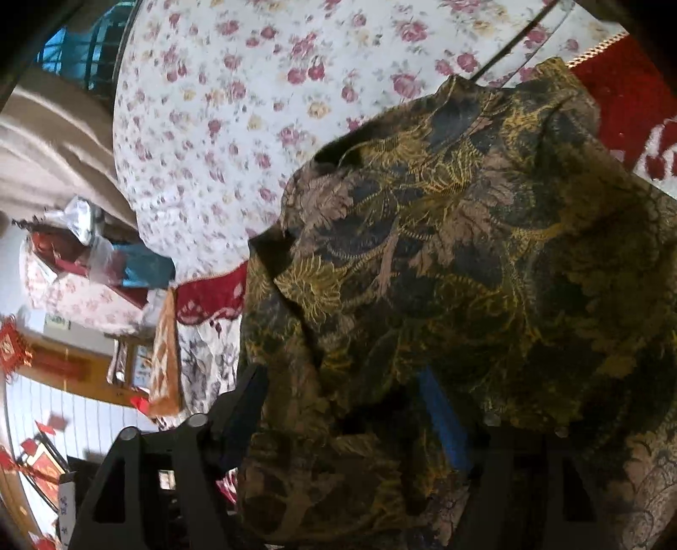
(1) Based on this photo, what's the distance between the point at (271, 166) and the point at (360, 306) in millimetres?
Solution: Approximately 252 mm.
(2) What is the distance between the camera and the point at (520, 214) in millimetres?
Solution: About 114 mm.
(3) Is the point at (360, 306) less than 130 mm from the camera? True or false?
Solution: False
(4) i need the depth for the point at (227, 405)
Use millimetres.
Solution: It's 84 mm away.
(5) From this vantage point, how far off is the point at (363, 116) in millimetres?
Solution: Around 223 mm.
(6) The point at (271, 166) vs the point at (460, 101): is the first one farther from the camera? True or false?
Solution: True
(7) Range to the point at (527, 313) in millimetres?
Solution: The point at (527, 313) sits about 105 mm away.
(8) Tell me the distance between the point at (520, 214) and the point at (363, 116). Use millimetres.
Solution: My estimate is 194 mm.
